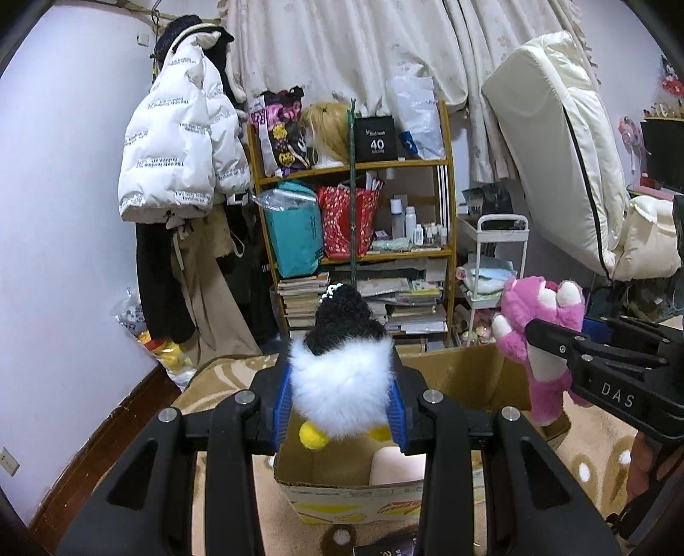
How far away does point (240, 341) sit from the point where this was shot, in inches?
38.9 in
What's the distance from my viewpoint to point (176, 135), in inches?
21.0 in
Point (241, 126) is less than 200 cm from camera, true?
Yes
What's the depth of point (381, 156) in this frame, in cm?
81.0 cm
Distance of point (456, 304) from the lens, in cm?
107.4 cm
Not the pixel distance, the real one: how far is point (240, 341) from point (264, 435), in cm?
102.1 cm
